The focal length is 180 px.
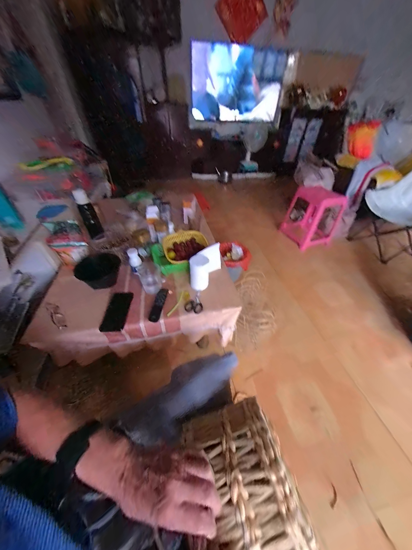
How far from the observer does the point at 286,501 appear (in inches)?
10.82

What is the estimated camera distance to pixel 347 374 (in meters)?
0.901

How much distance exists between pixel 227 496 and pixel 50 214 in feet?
4.472

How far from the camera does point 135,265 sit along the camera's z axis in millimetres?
781

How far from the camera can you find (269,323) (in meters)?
0.787

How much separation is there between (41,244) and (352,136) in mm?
2952

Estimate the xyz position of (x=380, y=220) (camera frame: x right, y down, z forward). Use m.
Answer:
(1.621, -0.507, 1.714)

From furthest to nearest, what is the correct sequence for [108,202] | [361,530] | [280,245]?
1. [280,245]
2. [108,202]
3. [361,530]

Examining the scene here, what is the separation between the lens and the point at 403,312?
1.115 m

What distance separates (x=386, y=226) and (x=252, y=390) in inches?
76.24

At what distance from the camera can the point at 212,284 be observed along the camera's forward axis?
3.079ft

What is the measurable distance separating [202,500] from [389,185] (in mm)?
2406

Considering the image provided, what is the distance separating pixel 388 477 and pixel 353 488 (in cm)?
12.3

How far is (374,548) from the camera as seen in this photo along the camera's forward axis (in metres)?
0.563

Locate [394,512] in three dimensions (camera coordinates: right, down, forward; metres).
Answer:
(0.607, 0.767, 0.596)

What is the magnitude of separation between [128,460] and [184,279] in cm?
55.2

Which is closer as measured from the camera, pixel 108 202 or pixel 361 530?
pixel 361 530

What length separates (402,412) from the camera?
0.755 metres

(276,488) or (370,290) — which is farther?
(370,290)

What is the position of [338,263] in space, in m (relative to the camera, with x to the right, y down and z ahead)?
(1.012, -0.088, 1.405)

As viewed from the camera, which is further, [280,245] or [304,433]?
[280,245]

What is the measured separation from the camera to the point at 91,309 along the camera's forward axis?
666 mm

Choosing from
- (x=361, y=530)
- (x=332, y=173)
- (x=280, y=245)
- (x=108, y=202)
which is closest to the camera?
(x=361, y=530)
